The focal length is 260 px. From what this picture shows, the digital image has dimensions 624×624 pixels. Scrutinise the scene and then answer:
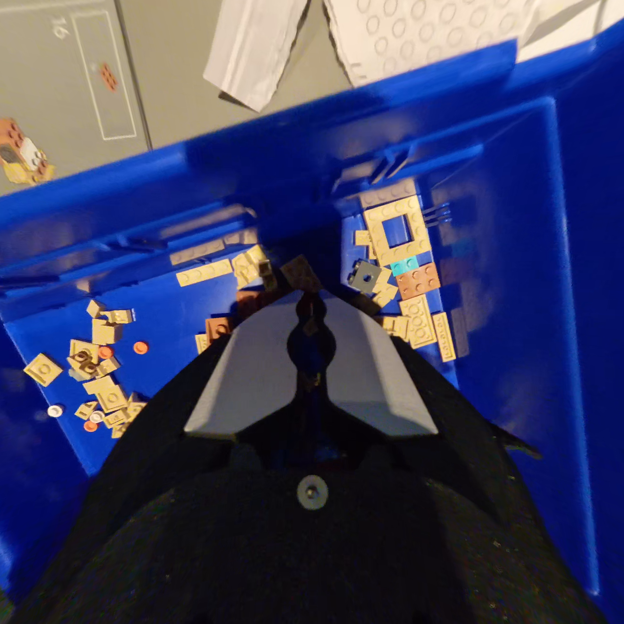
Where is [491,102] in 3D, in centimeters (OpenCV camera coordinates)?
(4.5, -5.3, 6.6)

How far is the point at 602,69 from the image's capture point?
63 millimetres

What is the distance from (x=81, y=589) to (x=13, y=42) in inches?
8.95

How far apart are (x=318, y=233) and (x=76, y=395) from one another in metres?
0.185

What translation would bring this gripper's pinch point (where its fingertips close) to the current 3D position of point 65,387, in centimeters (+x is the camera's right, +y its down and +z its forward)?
(-15.8, 5.8, 2.4)

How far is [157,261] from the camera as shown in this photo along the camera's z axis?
119mm

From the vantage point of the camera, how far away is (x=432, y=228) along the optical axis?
0.488 ft

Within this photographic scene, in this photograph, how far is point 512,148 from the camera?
0.090 metres

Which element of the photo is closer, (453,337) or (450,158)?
(450,158)

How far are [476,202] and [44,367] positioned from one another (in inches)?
10.06

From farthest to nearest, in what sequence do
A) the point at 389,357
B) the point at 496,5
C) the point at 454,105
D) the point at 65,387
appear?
the point at 65,387 → the point at 496,5 → the point at 389,357 → the point at 454,105

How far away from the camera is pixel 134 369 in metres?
0.167

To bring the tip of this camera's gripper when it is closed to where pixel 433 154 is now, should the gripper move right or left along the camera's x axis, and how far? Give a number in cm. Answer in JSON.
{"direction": "right", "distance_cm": 4.3}

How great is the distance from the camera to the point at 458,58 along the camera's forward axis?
0.051 m

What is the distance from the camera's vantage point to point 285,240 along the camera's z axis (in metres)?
0.153

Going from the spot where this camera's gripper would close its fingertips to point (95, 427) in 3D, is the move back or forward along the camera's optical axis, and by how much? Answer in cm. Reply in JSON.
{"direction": "forward", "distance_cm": 2.7}

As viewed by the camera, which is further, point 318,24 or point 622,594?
point 318,24

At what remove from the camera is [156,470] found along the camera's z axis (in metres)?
0.056

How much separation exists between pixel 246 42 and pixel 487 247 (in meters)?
0.142

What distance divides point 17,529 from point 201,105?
0.248m

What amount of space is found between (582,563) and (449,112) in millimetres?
189

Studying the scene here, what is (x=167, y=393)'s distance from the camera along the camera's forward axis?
7.3 centimetres

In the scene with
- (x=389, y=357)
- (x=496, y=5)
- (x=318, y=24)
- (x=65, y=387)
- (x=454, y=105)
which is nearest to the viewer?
(x=454, y=105)

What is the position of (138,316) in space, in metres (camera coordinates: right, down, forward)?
(-0.106, 0.003, 0.160)

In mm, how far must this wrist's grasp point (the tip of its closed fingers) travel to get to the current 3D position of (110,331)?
120

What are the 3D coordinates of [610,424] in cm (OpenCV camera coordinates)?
(10.0, 3.8, 8.8)

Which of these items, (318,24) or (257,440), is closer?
(257,440)
